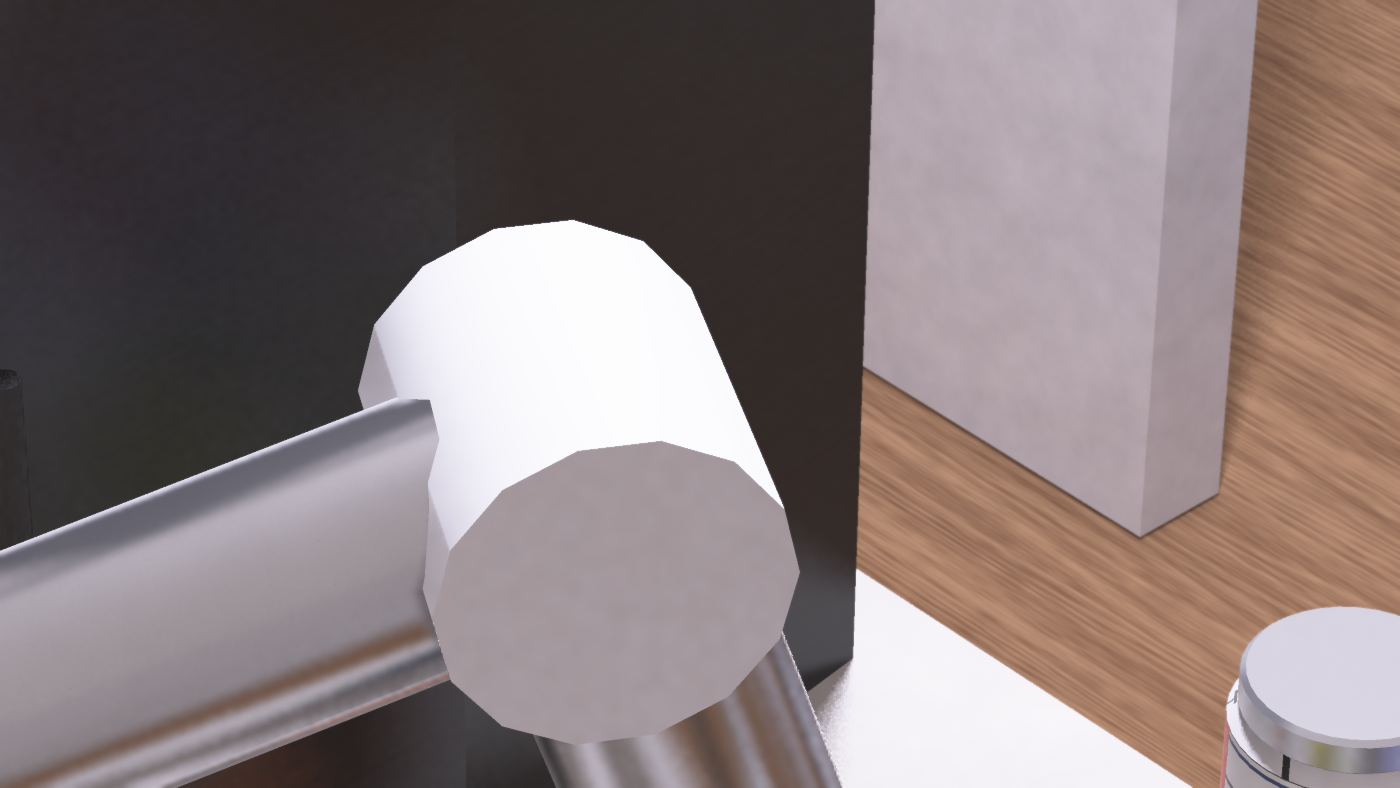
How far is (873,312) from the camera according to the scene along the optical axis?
3.920 m

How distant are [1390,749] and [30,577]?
55.4 cm

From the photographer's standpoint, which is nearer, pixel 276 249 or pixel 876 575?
pixel 276 249

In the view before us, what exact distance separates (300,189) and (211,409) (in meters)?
0.078

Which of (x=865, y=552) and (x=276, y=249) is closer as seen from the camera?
(x=276, y=249)

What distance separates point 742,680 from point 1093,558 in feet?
7.340

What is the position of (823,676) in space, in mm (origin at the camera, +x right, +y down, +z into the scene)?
(48, 110, 2126)

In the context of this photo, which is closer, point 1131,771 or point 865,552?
point 1131,771

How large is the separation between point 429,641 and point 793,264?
0.488 m

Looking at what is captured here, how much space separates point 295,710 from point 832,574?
59.2 centimetres

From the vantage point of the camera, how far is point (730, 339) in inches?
77.89

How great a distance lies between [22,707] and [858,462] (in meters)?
0.630

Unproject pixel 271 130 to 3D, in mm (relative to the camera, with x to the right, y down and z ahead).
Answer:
(-135, -83, 1726)

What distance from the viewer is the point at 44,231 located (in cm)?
167.5

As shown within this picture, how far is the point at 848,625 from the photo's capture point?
2.126 metres

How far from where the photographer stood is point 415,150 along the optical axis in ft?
5.830

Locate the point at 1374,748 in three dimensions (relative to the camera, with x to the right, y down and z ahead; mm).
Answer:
(231, 121, 1871)

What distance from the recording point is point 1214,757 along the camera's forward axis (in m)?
3.594

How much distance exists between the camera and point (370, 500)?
60.01 inches

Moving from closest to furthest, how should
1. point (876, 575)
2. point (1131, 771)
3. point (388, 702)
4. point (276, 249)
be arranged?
point (388, 702) → point (276, 249) → point (1131, 771) → point (876, 575)

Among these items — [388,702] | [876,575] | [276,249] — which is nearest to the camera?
[388,702]

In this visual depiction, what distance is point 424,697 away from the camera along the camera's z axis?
1905 mm

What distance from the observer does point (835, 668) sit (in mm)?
2131
